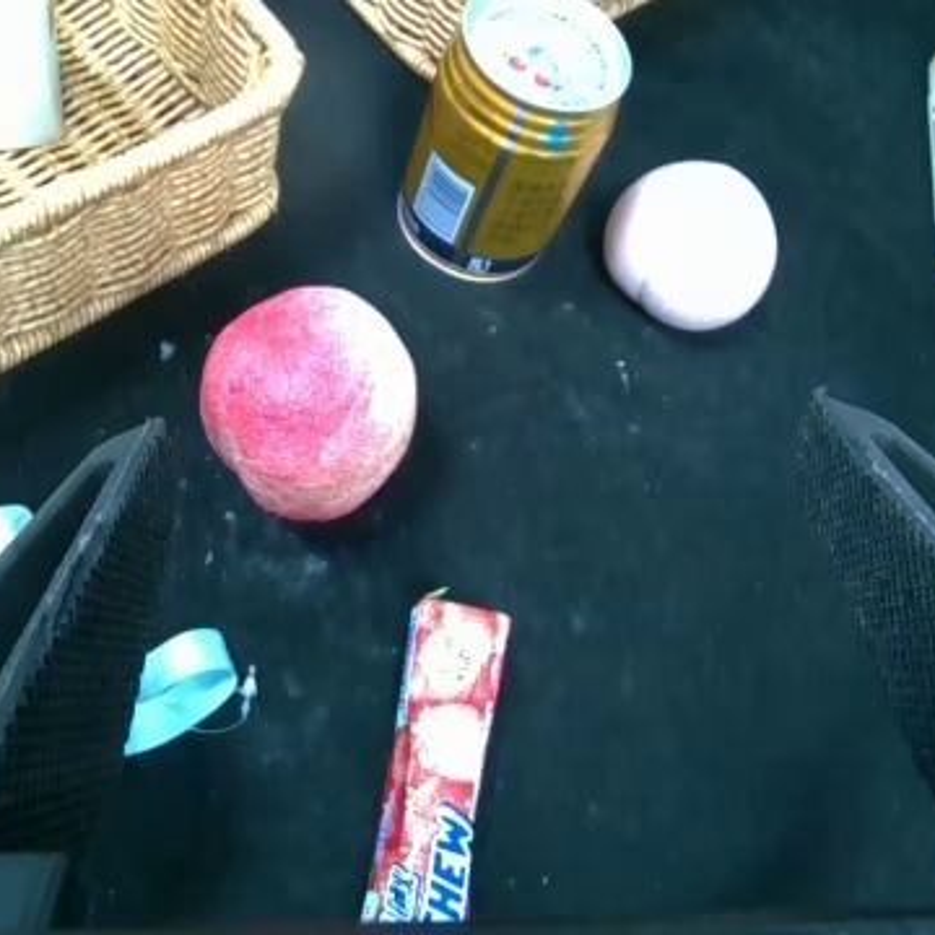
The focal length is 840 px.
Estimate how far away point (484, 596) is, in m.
0.29
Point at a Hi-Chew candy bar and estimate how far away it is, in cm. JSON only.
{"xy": [461, 635], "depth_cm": 26.4}
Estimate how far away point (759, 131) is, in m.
0.42
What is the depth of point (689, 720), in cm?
29.0
